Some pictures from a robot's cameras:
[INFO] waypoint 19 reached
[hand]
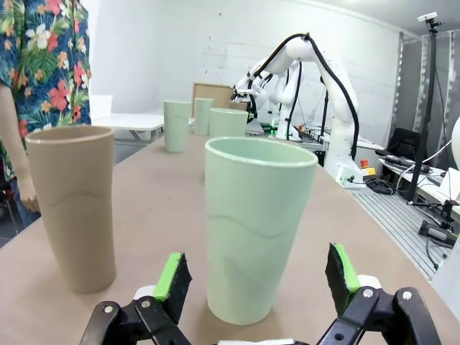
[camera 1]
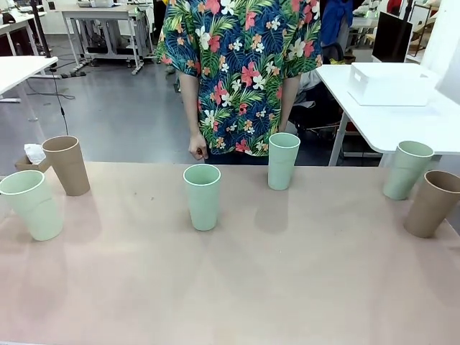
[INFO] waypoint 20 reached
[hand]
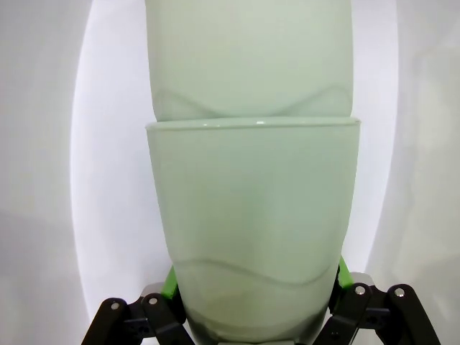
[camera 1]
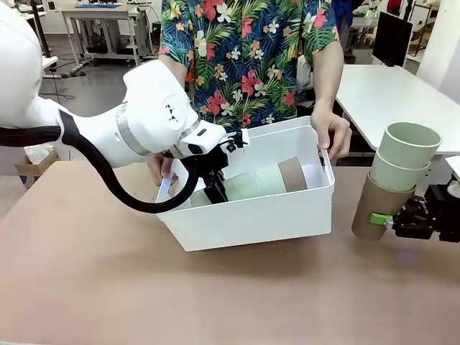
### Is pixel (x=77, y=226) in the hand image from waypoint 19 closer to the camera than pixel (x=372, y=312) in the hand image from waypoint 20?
Nope.

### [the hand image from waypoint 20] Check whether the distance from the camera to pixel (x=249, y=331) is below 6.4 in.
Yep.

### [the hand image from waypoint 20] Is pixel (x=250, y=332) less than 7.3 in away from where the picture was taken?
Yep.

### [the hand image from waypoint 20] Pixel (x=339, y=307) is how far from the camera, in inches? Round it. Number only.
3

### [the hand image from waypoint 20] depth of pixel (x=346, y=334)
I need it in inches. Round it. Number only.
3

